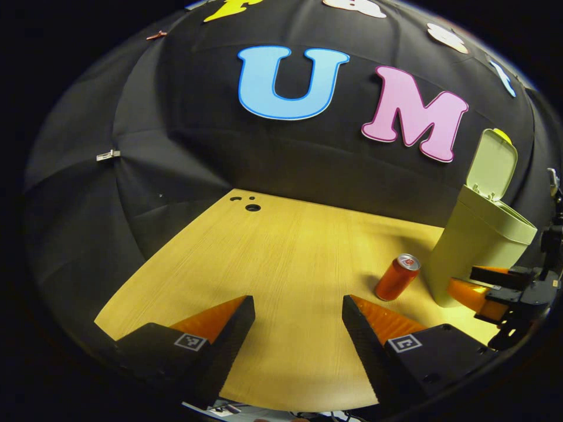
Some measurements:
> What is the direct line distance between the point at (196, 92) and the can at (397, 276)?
approximately 83.4 cm
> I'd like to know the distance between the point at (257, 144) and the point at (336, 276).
approximately 51.6 cm
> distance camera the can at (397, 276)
approximately 29.2 cm
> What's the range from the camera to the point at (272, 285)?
approximately 35.7 cm
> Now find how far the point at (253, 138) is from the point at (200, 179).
approximately 27.4 cm
